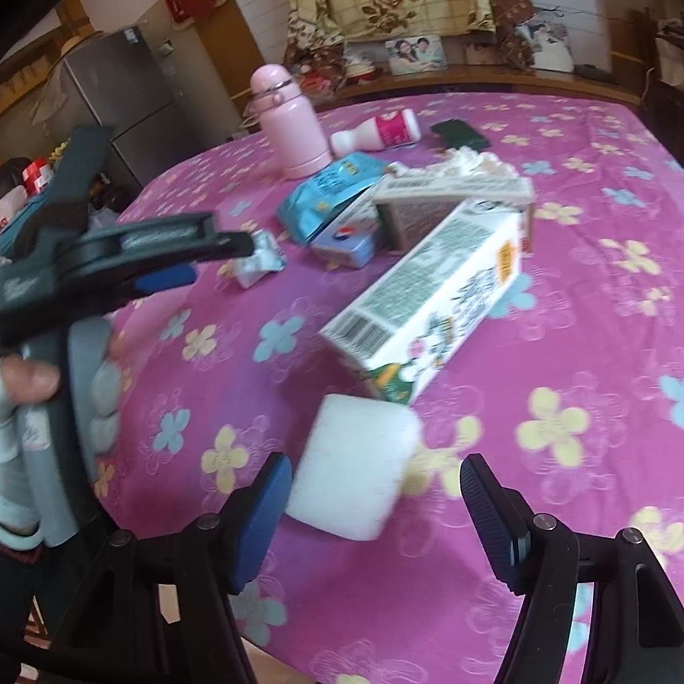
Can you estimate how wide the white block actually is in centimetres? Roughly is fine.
4 cm wide.
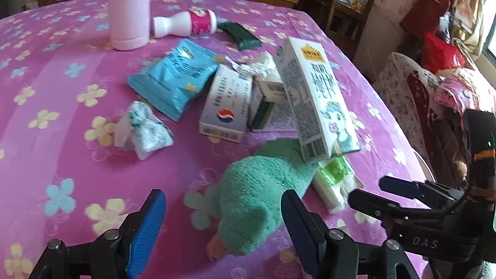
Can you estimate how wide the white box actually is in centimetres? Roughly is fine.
5 cm wide.
